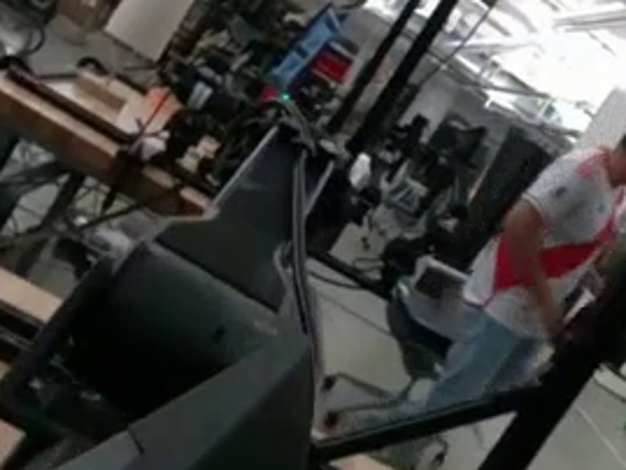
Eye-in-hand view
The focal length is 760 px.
Estimate the real-world distance between the spot at pixel (x=503, y=98) and the spot at pixel (x=201, y=77). 2.99 m
Does the camera see the spot at pixel (x=136, y=445) at a greater distance than the spot at pixel (x=40, y=117)? no
Depth ordering question: the spot at pixel (x=308, y=385) in front of the spot at pixel (x=503, y=98) relative to the camera? yes
Is the spot at pixel (x=436, y=29) or the spot at pixel (x=201, y=77) the nearer one? the spot at pixel (x=436, y=29)
